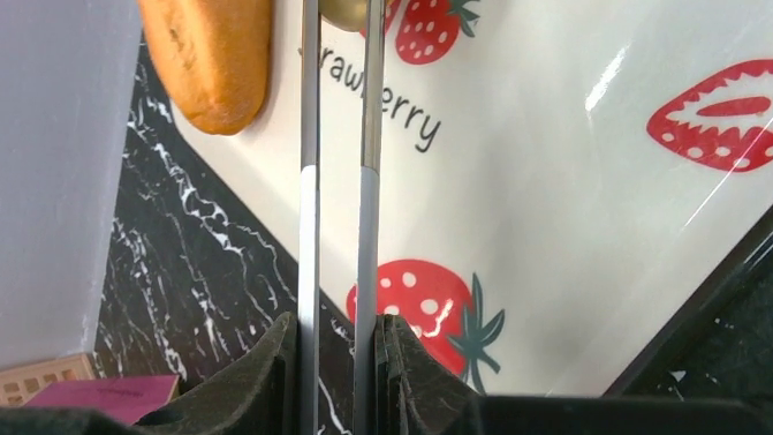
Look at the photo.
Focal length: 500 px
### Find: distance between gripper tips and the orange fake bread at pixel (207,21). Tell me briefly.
I'd put it at 19.3 centimetres.

